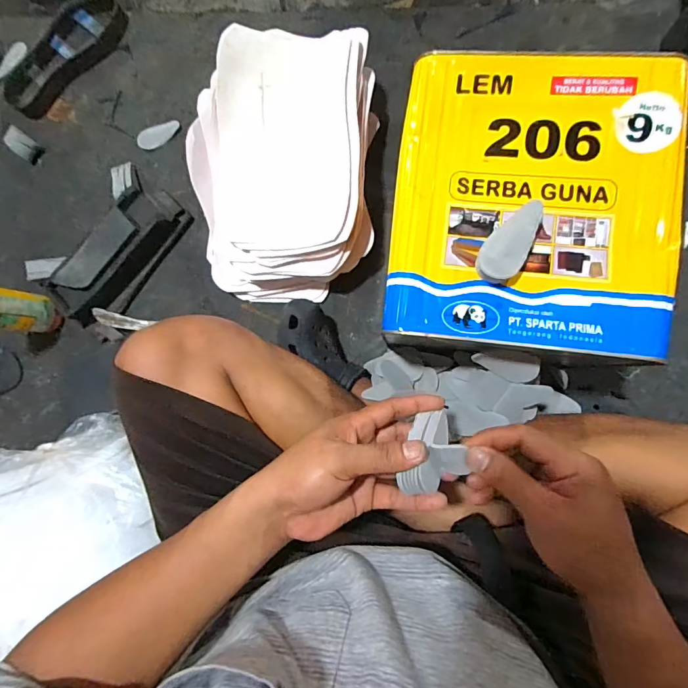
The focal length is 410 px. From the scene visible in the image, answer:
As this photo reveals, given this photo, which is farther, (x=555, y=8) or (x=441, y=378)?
(x=555, y=8)

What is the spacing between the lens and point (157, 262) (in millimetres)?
638

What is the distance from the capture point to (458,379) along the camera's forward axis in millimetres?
453

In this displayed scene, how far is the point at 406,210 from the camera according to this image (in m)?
0.366

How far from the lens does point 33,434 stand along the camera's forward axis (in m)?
0.658

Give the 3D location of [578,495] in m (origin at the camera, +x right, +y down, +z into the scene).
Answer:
(0.151, 0.098, 0.265)

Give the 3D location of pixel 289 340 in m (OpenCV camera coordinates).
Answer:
(-0.067, -0.004, 0.501)

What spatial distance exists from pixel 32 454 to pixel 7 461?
1.02 inches

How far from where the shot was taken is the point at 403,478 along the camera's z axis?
312 mm

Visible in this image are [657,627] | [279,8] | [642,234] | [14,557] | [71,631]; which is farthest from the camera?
[279,8]

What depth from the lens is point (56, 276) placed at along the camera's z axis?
1.985 feet

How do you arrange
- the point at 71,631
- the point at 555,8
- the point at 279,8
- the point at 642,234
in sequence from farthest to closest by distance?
the point at 279,8 → the point at 555,8 → the point at 642,234 → the point at 71,631

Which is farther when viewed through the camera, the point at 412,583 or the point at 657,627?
the point at 412,583

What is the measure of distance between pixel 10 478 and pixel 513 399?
1.915ft

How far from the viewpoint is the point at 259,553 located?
313 millimetres

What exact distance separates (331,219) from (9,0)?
2.476 ft

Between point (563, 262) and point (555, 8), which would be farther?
point (555, 8)

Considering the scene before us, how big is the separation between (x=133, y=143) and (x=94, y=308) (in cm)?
27.3

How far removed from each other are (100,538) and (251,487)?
0.283 m

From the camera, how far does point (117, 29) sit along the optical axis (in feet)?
2.229

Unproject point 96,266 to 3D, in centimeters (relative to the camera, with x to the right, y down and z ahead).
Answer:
(-35.8, -11.2, 59.2)

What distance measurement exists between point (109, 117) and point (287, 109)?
34.2 centimetres

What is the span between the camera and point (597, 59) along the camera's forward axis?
350 mm
